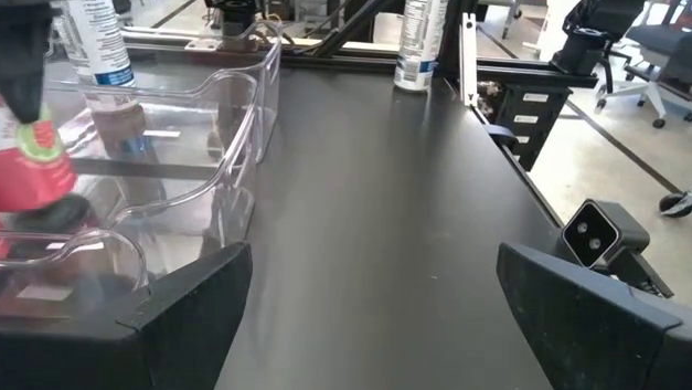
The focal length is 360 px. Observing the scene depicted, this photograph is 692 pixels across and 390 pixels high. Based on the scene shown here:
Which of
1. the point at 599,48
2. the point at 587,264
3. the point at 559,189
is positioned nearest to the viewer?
the point at 587,264

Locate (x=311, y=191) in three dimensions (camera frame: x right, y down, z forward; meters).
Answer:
(-0.034, -0.003, 0.355)

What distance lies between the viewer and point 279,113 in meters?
0.482

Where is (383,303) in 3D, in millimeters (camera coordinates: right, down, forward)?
(27, 79, 259)

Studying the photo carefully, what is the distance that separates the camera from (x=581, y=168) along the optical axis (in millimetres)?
2017

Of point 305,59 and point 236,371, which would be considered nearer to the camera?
point 236,371

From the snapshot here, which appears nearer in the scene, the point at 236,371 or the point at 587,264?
the point at 236,371

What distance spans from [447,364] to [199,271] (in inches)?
7.72

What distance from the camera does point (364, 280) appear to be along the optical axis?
0.274 metres

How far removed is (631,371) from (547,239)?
293 millimetres

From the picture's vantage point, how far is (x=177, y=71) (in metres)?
0.554

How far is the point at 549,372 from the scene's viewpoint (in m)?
0.085

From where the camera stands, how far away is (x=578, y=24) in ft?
1.966

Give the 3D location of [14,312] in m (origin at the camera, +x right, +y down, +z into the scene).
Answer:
(-0.216, 0.076, 0.231)

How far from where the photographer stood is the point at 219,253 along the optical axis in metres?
0.096

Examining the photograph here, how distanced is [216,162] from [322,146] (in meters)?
0.121

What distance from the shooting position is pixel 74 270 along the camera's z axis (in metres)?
0.260

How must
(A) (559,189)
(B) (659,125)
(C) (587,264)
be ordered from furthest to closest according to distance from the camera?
(B) (659,125)
(A) (559,189)
(C) (587,264)

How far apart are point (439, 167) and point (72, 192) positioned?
1.196ft

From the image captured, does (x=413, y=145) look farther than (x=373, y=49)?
No

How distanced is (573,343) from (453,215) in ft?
0.885

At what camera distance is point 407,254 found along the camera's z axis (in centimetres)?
29.8

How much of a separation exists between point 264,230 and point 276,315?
0.279 feet
